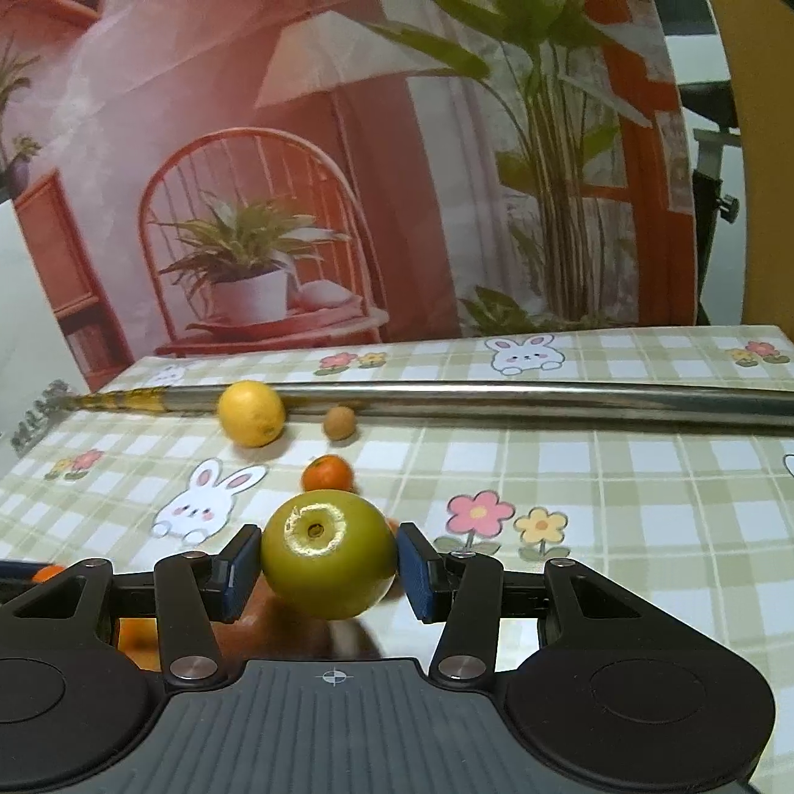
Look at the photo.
Q: Grasp planning: width of the green apple?
A. 3.3 inches B. 0.8 inches C. 7.0 inches D. 1.6 inches
A: D
Q: For this image, determine the depth of the green apple.
A. 5.1 inches B. 9.8 inches C. 36.5 inches D. 18.9 inches
A: A
Q: What's the length of the vector from the long metal rod seen at (633, 404) to the green apple seen at (327, 544)?
A. 24.1 inches B. 15.6 inches C. 10.0 inches
A: C
